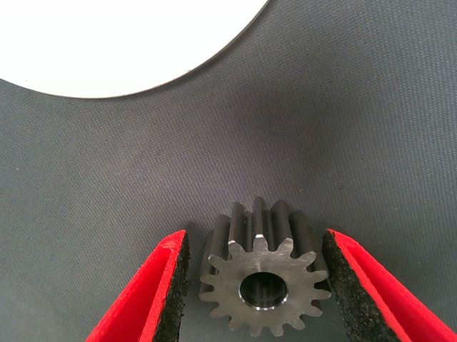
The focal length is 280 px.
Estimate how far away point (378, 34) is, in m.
0.08
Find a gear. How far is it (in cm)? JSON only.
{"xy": [259, 256], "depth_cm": 7.9}
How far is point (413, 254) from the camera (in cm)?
10.2
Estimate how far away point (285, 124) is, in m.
0.09
